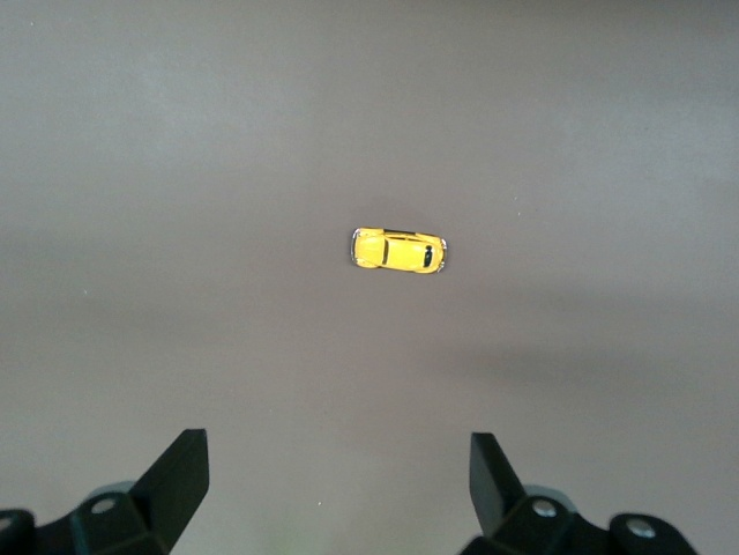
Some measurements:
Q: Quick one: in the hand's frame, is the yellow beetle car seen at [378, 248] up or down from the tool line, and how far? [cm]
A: The gripper should go 5 centimetres up.
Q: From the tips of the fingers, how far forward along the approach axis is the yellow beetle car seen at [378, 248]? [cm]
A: Estimated 37 centimetres.
